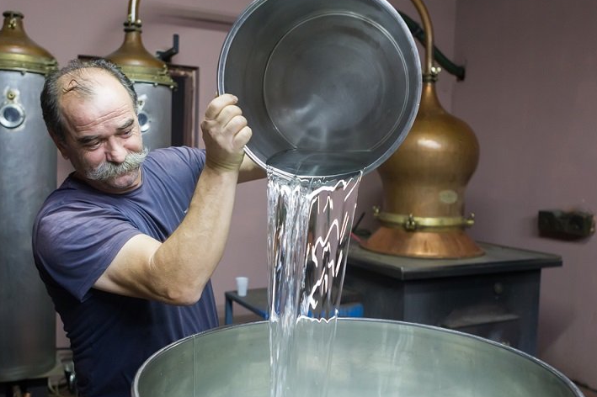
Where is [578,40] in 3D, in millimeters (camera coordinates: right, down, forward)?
(1186, -668, 2415)

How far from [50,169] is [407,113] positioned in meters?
1.37

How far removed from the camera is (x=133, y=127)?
1.13 m

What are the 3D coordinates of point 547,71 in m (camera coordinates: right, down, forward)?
(1.11, -0.57, 2.54)

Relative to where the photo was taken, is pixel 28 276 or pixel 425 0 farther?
pixel 425 0

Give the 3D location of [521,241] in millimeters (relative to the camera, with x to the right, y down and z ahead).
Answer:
(1045, 203, 2668)

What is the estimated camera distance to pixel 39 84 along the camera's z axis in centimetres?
179

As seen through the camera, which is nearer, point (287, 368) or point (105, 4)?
point (287, 368)

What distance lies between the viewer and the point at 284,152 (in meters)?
1.08

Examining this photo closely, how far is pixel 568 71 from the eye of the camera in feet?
8.04

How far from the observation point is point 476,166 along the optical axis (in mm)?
2038

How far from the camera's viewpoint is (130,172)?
3.66 ft

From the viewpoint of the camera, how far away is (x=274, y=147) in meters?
1.08

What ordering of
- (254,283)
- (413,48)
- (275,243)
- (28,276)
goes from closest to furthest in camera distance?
1. (413,48)
2. (275,243)
3. (28,276)
4. (254,283)

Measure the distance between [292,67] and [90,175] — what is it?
0.44 metres

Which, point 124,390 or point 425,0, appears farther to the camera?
point 425,0

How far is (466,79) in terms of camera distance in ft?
9.82

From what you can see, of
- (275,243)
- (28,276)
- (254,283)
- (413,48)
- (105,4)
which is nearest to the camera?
(413,48)

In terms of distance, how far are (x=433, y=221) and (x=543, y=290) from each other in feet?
3.18

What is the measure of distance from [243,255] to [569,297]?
1443 millimetres

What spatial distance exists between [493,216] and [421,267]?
4.04ft

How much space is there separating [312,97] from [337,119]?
0.06m

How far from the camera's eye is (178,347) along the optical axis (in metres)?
0.77
